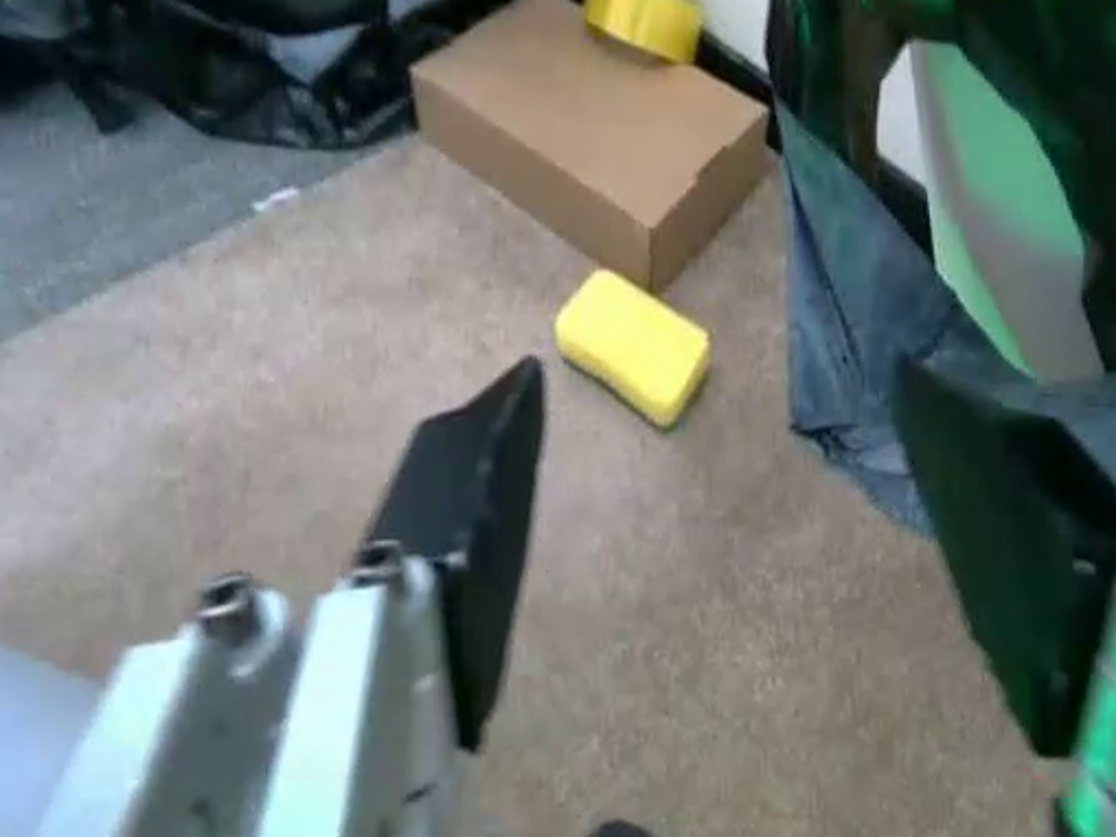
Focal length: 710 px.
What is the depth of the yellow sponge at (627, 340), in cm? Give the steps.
True span ≈ 10.9 cm
Edge pixels: (569, 302), (696, 387)
Apparent span = √((696 − 569)² + (387 − 302)²) = 153 px
Distance = focal length × true span / apparent span = 710 × 10.9 / 153 = 50.6 cm
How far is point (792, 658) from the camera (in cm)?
43.5
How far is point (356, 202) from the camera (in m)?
0.635
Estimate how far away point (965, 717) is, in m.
0.420
